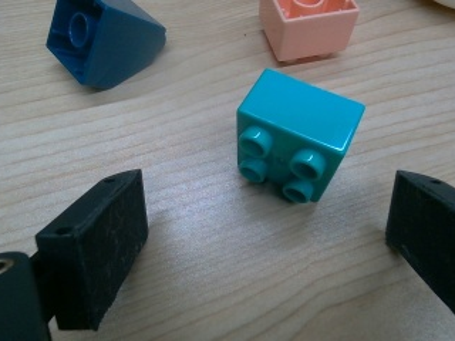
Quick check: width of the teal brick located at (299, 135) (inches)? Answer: 1.2
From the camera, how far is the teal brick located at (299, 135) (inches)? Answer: 3.3
